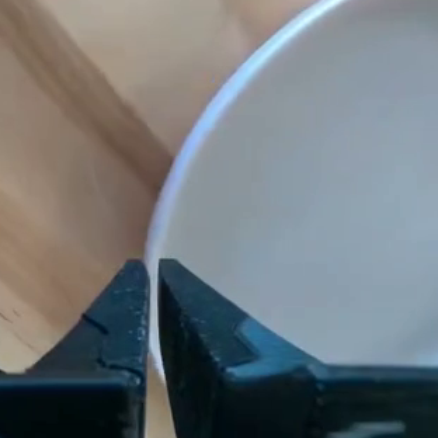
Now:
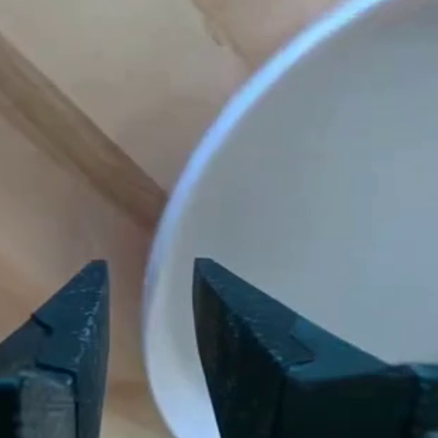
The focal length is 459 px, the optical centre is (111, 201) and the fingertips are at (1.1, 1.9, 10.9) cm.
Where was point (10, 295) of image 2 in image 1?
[18, 243]
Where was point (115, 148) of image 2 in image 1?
[127, 107]
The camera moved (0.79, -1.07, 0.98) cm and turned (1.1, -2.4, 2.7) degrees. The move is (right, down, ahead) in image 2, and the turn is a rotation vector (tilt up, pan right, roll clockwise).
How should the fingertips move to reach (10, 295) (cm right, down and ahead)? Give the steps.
Same point in image 1: (18, 243)
Lens distortion: small
With the camera's turn undone = (18, 243) rotated by (-1.1, 2.4, -2.7) degrees = (40, 255)
Disparity in y = 255 - 295 = -40 px
Pixels from centre = 255 - 201 = 54 px
Depth = (focal length * move down - pixels from centre * move ahead) / disparity = (459 * (-1.07) - 54 * 0.98) / (-40) = (-491.13 - 52.92) / (-40) = -544.05 / (-40) = 13.6 cm
Right of the camera = (x - centre x) * depth / focal length = (10 - 111) * 13.6 / 459 = -3.0 cm
Down from the camera = (y - centre y) * depth / focal length = (295 - 201) * 13.6 / 459 = 2.8 cm
Offset = (right, down, depth) - fingertips = (-3.0, 2.8, 13.6) - (1.1, 1.9, 10.9) = (-4.1, 0.9, 2.7) cm
Would the fingertips close on that exact spot? no
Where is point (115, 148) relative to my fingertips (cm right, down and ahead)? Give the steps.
Same point in image 1: (127, 107)
Lens distortion: small
With the camera's turn undone = (127, 107) rotated by (-1.1, 2.4, -2.7) degrees = (142, 115)
Disparity in y = 115 - 148 = -33 px
Pixels from centre = 115 - 201 = -86 px
Depth = (focal length * move down - pixels from centre * move ahead) / disparity = (459 * (-1.07) - (-86) * 0.98) / (-33) = (-491.13 - (-84.28)) / (-33) = -406.85 / (-33) = 12.3 cm
Right of the camera = (x - centre x) * depth / focal length = (115 - 111) * 12.3 / 459 = 0.1 cm
Down from the camera = (y - centre y) * depth / focal length = (148 - 201) * 12.3 / 459 = -1.4 cm
Offset = (right, down, depth) - fingertips = (0.1, -1.4, 12.3) - (1.1, 1.9, 10.9) = (-1.0, -3.3, 1.4) cm
Would the fingertips close on that exact spot? no
